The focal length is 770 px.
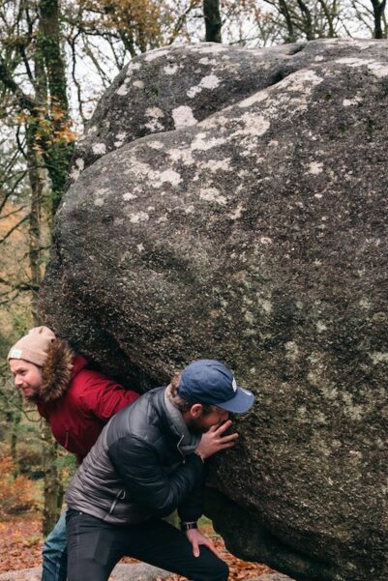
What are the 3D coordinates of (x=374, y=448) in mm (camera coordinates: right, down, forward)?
(1067, 931, 4525)

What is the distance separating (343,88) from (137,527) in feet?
10.0

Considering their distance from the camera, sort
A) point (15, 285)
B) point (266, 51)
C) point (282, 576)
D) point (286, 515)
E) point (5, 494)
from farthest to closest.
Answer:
point (5, 494)
point (15, 285)
point (282, 576)
point (266, 51)
point (286, 515)

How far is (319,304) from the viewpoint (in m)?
4.63

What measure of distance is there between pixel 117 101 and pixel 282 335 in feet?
7.89

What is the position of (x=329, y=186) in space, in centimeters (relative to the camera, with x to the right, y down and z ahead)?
(82, -62, 478)

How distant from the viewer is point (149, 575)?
841 cm

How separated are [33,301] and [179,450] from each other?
32.9 feet

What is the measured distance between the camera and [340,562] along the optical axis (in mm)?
4711

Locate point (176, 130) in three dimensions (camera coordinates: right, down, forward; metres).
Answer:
(-0.13, -1.11, 5.52)

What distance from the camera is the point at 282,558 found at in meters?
5.09

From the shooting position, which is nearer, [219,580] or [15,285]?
[219,580]

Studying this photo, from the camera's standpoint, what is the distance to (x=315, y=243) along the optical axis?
4.72 metres

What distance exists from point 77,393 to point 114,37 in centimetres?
1403

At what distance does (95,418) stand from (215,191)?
1.67m

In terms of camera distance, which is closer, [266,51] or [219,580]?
[219,580]

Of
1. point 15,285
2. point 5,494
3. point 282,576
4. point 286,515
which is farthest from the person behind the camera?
point 5,494

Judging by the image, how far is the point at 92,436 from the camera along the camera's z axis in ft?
16.7

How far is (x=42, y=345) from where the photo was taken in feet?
16.8

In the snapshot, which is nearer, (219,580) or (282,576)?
(219,580)

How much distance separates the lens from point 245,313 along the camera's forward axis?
15.6 feet

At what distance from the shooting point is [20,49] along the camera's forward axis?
52.2 feet

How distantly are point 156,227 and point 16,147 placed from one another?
14527mm
